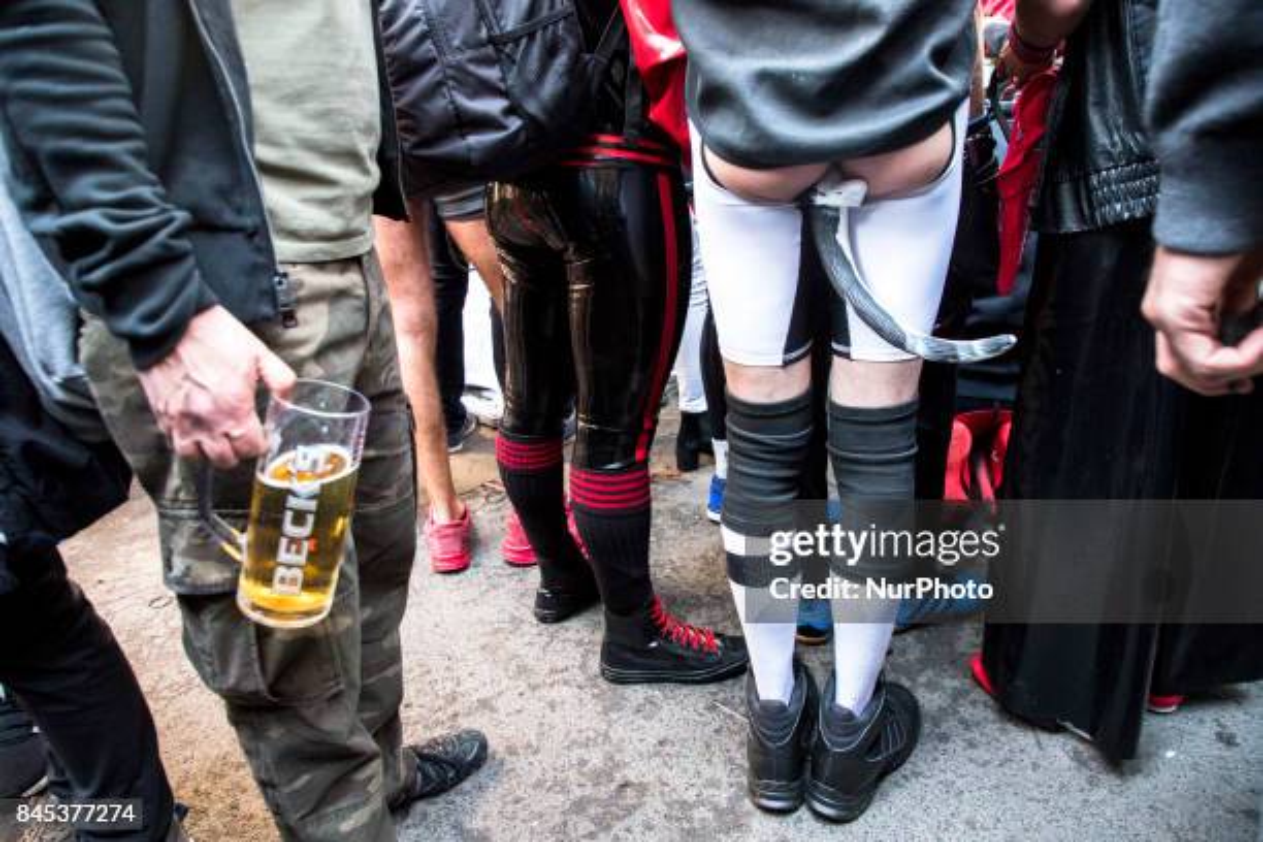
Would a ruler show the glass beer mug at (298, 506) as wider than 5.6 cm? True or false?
True.
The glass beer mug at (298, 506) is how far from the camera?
The depth of the glass beer mug at (298, 506) is 88.5 cm.
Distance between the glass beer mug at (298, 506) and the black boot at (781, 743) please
Measured in 3D, the distance from the glass beer mug at (298, 506) to the black boot at (781, 743) is 61.4 cm.
